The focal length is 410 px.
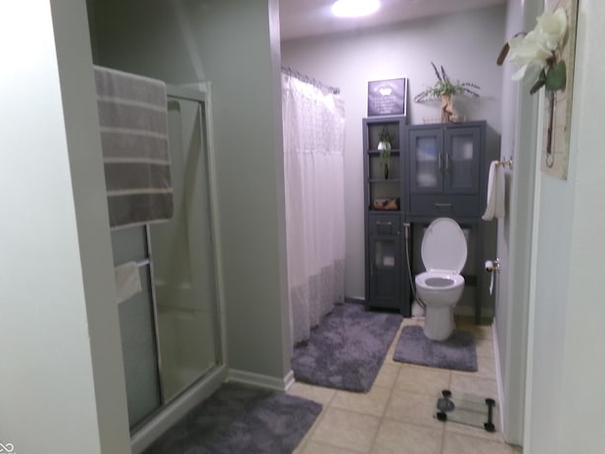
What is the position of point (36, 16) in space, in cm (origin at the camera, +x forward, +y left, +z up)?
(119, 78, 62)

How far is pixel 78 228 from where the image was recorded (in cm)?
128

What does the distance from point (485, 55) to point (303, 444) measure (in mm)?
3145

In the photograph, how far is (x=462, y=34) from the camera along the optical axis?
10.9 ft

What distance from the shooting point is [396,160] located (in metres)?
3.66

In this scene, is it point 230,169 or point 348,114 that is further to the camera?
point 348,114

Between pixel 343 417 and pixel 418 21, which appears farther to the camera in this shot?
pixel 418 21

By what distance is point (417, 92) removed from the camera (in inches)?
139

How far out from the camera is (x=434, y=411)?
2283 mm

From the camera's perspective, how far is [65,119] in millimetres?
1220

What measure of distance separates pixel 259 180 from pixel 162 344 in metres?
1.11

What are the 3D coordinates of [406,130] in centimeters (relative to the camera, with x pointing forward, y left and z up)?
(339, -87, 80)

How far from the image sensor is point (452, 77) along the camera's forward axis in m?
3.41

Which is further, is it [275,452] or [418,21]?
[418,21]

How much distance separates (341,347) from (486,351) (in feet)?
3.44

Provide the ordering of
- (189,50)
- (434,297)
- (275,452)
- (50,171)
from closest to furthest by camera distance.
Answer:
1. (50,171)
2. (275,452)
3. (189,50)
4. (434,297)

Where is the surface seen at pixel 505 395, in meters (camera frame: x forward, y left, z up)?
(2.03, -1.01, -0.84)

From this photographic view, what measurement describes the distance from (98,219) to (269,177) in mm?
1196

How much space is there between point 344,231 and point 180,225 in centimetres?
179

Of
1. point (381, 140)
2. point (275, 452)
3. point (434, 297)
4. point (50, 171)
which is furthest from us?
point (381, 140)

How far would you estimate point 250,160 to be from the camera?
7.95 feet

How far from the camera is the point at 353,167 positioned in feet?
12.7

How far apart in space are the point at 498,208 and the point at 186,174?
6.45 ft
